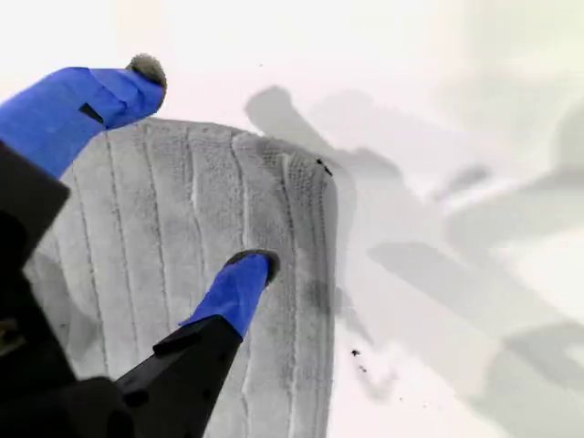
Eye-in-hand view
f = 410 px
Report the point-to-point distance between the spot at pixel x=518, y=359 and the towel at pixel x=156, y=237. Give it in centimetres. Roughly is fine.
about 17 centimetres

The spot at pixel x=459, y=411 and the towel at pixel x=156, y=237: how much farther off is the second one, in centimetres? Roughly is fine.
about 4 centimetres

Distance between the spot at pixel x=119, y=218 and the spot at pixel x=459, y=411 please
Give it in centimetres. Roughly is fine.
about 19 centimetres

